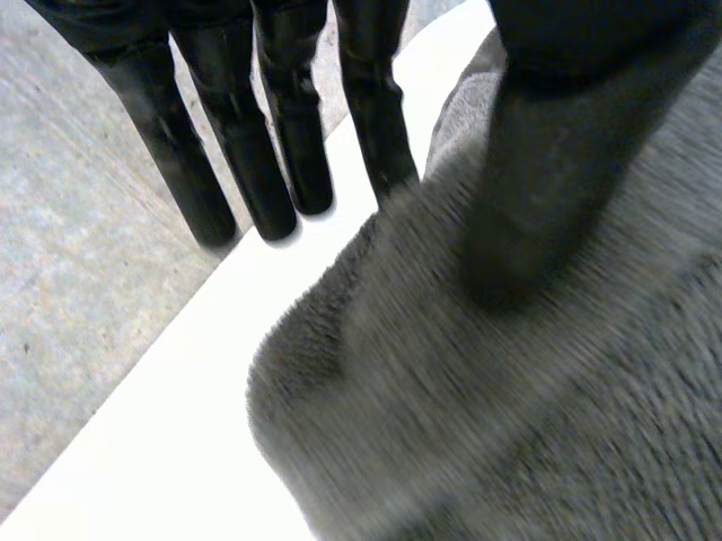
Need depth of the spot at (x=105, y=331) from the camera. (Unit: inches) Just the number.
19.8
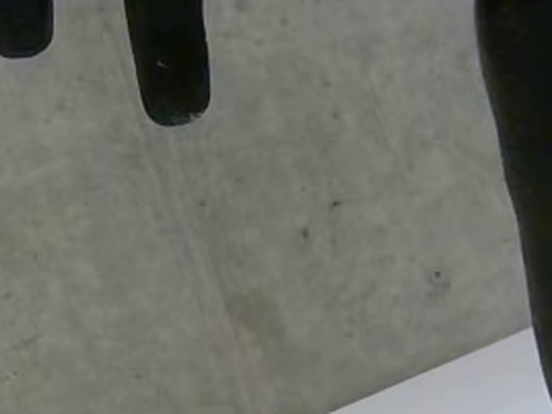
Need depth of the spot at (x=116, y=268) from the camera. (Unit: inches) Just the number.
24.8
